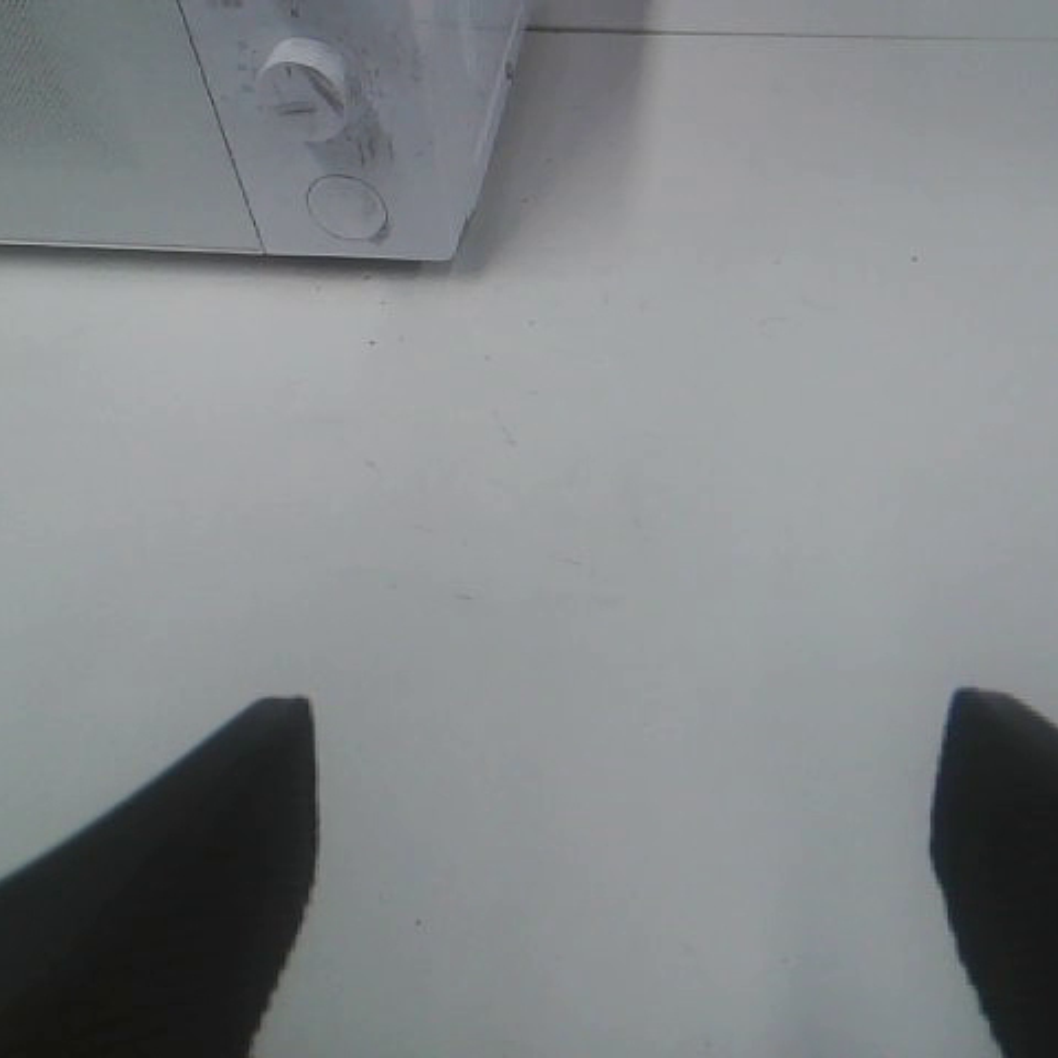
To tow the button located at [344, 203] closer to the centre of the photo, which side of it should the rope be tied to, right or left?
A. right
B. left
A
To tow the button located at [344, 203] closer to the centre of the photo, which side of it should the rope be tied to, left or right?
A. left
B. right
B
